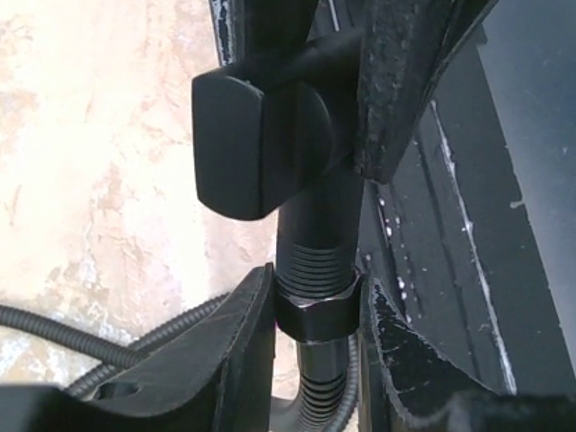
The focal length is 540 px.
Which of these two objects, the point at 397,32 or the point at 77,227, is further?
the point at 77,227

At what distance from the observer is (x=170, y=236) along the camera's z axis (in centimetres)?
41.9

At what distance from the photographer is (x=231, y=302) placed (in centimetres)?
12.0

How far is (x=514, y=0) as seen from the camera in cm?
45.5

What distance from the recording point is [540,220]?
1.316 ft

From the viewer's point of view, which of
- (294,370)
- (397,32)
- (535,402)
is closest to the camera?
(535,402)

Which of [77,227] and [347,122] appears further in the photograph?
[77,227]

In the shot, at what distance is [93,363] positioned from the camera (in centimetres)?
39.6

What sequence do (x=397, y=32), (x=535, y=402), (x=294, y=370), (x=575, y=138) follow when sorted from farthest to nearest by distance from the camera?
(x=575, y=138) > (x=294, y=370) > (x=397, y=32) > (x=535, y=402)

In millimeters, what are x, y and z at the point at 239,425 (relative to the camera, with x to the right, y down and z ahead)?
(-8, 34, 90)

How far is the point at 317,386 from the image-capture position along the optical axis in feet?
0.52

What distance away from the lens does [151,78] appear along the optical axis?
456 millimetres

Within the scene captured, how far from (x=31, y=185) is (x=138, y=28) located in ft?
0.51

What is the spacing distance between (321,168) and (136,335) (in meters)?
0.33

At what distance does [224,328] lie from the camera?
103mm

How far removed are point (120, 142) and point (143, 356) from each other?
16.7 centimetres

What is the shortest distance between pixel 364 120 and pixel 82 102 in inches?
15.78

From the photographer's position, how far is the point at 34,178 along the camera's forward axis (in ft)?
1.43

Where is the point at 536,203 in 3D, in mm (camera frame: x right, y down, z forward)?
(194, -10, 405)

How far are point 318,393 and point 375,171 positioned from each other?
8.1cm

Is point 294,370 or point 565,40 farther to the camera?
point 565,40

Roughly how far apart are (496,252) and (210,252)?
0.21 meters

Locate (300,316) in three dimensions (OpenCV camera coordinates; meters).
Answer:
(0.003, 0.024, 0.134)
